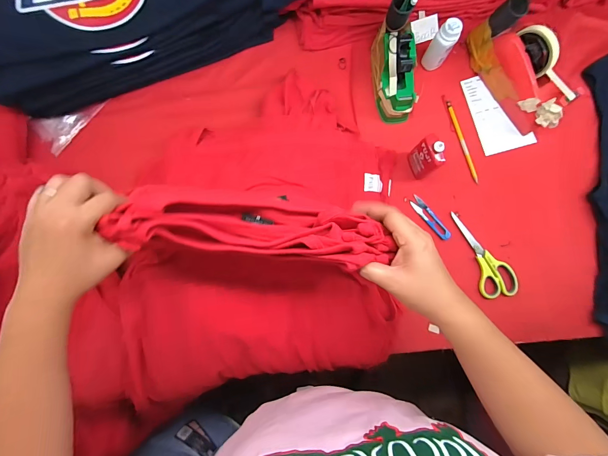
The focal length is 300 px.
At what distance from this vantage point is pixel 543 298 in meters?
0.58

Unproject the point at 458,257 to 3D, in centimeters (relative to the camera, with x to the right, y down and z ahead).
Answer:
(30.0, 5.7, 59.3)

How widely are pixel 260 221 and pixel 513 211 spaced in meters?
0.54

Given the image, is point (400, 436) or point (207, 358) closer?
point (400, 436)

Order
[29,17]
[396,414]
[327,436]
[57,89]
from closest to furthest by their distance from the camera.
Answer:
[327,436] → [396,414] → [29,17] → [57,89]

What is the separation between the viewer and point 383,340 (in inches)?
20.67

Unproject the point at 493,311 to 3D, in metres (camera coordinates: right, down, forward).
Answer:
(0.361, 0.159, 0.581)

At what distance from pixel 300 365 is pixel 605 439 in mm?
395

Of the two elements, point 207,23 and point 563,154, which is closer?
point 207,23

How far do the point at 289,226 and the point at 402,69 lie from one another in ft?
1.27

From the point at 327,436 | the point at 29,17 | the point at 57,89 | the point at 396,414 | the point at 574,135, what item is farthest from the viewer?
the point at 574,135

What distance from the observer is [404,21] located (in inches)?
21.92

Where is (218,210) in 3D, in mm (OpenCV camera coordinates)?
(-105, -21, 372)

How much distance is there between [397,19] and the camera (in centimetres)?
55.8

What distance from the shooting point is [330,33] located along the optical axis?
24.57 inches

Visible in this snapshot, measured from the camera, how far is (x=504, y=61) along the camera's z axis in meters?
0.58

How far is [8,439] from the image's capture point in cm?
28.0

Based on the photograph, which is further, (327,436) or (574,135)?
(574,135)

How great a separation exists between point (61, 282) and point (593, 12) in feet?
3.46

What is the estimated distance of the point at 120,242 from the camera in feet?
1.09

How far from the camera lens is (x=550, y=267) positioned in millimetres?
605

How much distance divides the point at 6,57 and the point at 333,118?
0.55 meters

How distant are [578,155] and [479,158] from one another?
20.3cm
